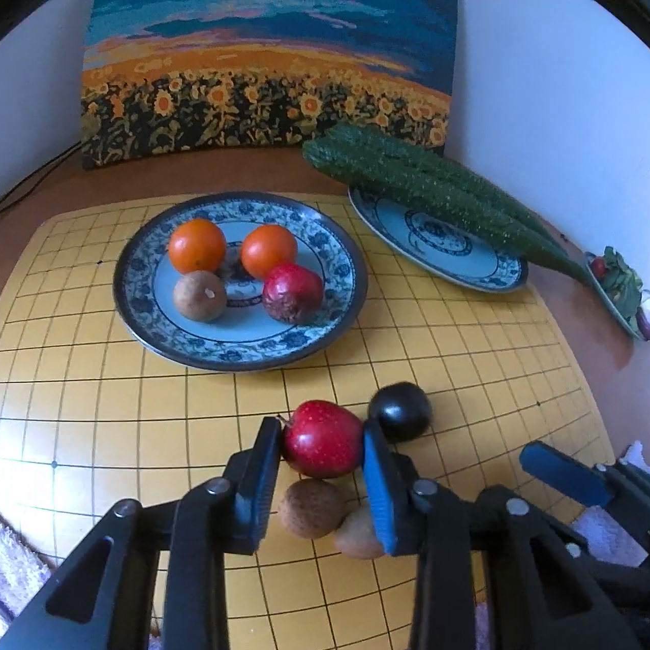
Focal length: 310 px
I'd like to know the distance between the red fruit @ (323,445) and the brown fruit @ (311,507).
2.3 centimetres
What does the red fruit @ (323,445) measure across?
2.8 centimetres
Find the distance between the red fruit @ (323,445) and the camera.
10.5 centimetres
